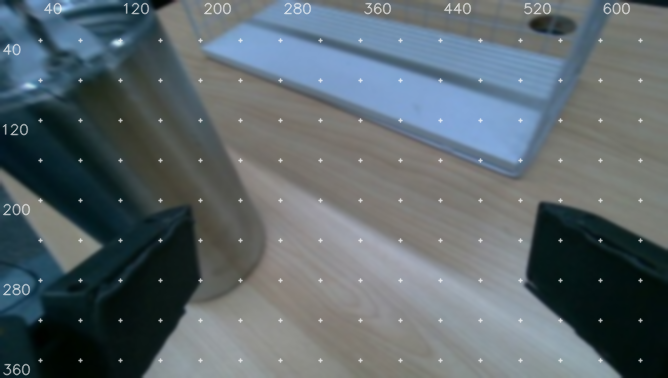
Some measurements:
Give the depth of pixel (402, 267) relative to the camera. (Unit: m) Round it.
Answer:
About 0.24 m
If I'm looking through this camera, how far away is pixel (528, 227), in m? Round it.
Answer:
About 0.25 m
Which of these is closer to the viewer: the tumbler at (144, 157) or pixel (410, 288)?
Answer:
The tumbler at (144, 157)
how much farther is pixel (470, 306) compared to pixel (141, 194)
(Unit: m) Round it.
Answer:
About 0.07 m
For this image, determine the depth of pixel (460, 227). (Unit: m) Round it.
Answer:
About 0.26 m
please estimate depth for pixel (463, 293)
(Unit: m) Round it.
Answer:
About 0.23 m
